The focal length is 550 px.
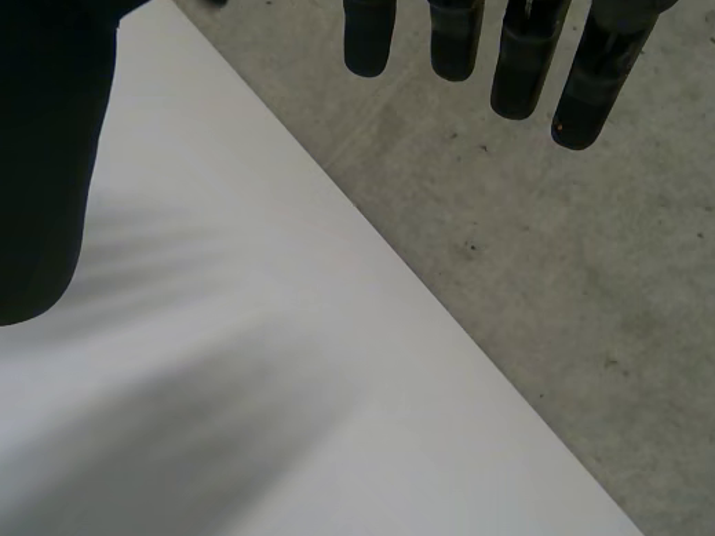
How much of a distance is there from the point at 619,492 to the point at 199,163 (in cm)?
61.4

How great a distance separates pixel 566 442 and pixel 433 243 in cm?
29.0

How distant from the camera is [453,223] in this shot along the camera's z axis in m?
0.668

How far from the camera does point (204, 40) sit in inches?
29.98

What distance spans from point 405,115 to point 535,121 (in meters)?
0.154

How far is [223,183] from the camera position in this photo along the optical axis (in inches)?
23.21

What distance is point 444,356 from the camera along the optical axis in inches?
24.82

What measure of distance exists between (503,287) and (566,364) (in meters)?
0.116

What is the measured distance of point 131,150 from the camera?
537 mm

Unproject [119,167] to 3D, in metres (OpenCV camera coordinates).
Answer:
(-0.228, -0.096, 0.514)

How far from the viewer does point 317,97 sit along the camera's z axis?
71.7cm

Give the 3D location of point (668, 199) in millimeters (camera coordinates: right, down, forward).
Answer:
(322, -71, 564)

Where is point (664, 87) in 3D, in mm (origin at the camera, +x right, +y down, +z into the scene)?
(310, -182, 548)

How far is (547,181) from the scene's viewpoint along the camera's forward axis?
2.010ft

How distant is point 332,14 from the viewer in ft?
2.258

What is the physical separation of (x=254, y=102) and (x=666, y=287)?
1.805 ft

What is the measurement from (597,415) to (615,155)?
29.8 centimetres

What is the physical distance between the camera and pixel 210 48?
75.5cm
